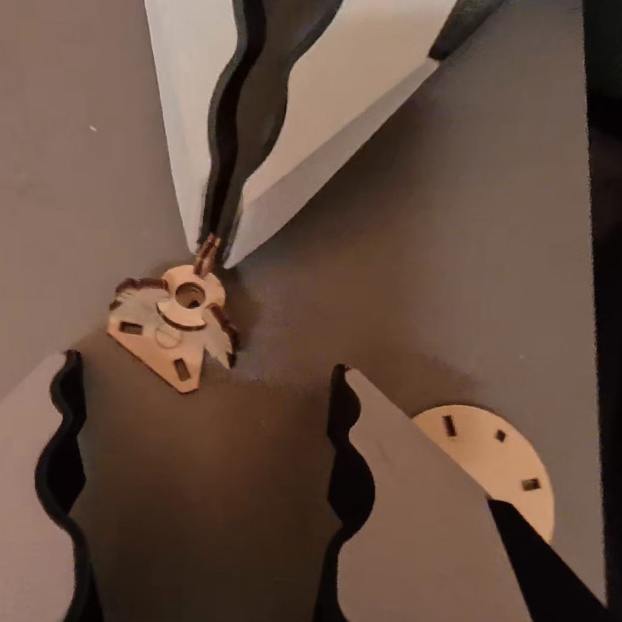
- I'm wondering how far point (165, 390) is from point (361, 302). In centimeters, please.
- 6.6 centimeters
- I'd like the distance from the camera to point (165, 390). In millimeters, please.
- 149 millimeters
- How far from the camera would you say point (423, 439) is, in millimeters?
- 107 millimeters
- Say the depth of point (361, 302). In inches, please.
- 7.1 inches
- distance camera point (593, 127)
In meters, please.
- 0.350 meters
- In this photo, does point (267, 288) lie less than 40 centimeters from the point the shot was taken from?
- yes
